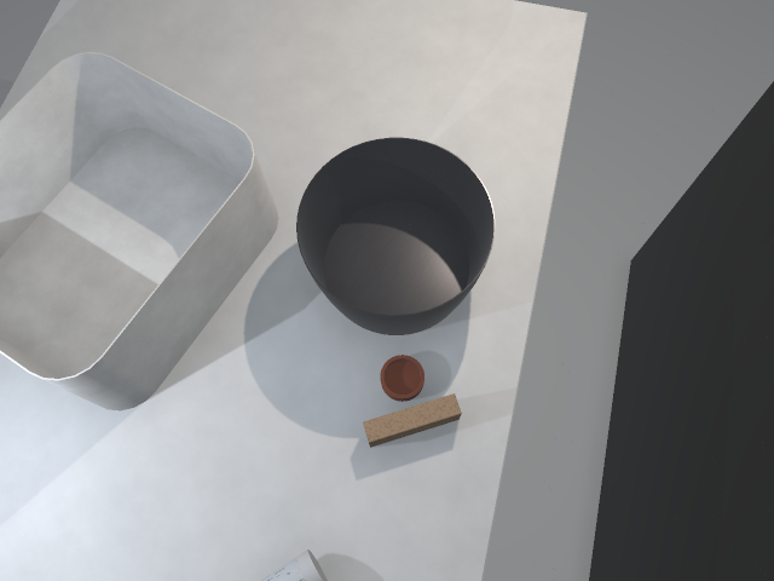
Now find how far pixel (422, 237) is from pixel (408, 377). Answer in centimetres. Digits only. 19.2
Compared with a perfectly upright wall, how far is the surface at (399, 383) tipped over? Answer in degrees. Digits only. 90
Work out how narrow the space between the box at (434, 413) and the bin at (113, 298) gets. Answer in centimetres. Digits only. 24.7
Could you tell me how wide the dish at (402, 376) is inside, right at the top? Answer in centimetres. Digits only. 4.6
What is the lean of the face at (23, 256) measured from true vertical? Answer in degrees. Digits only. 90
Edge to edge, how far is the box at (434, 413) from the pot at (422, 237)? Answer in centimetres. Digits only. 8.7
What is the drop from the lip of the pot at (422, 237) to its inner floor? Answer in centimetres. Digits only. 12.3
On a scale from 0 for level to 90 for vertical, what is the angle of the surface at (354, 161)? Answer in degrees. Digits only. 85
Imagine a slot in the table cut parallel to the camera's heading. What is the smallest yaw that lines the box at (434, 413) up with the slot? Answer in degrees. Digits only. 76
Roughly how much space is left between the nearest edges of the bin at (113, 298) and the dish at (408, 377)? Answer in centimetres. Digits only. 22.7
